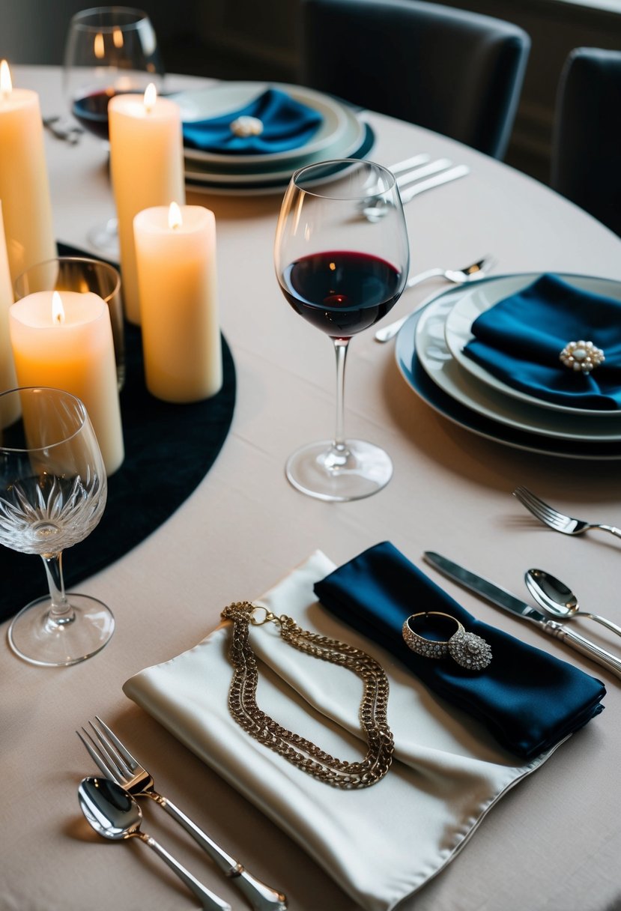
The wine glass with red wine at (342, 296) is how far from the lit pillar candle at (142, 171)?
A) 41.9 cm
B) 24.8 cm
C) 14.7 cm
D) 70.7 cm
B)
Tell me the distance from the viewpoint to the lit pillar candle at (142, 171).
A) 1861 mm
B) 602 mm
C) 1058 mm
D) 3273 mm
C)
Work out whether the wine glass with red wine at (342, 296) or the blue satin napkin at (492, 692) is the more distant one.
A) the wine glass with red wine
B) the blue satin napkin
A)
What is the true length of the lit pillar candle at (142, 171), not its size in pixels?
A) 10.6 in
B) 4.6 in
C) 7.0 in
C)
